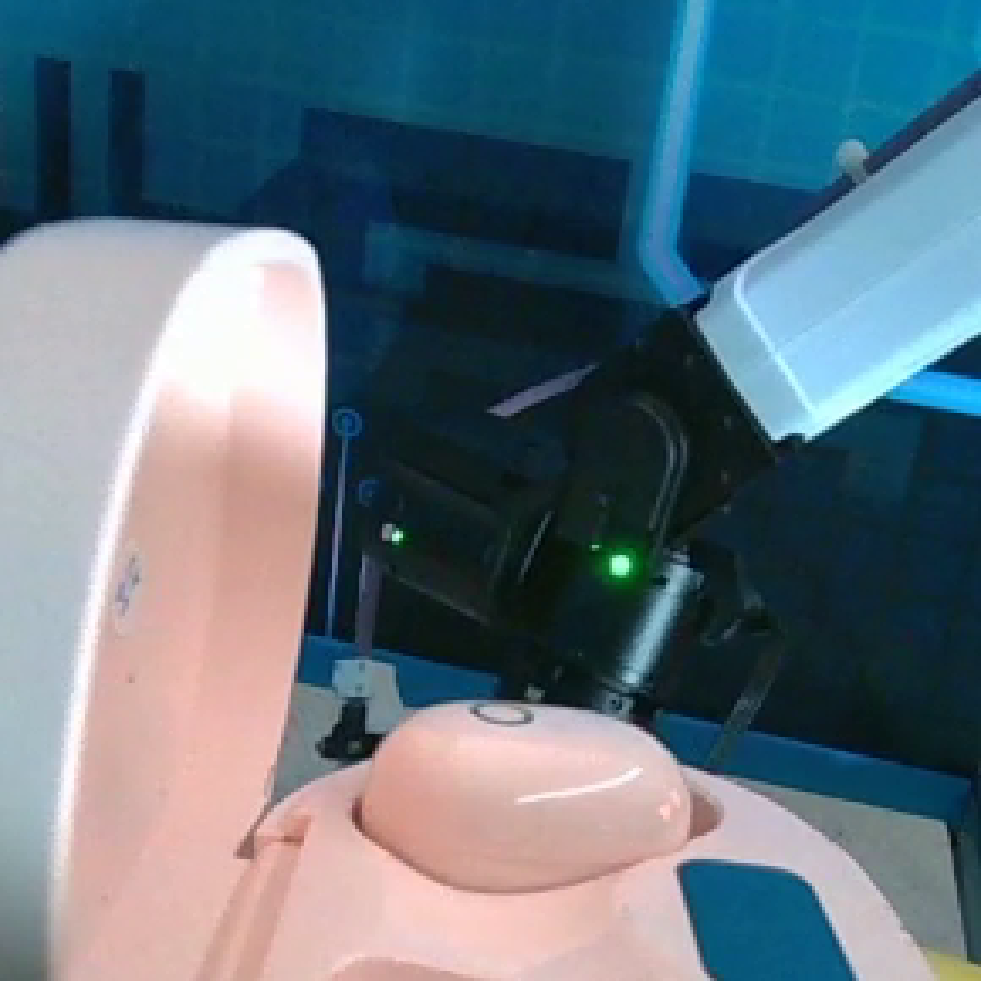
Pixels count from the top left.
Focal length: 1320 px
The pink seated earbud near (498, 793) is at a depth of 8 centimeters.
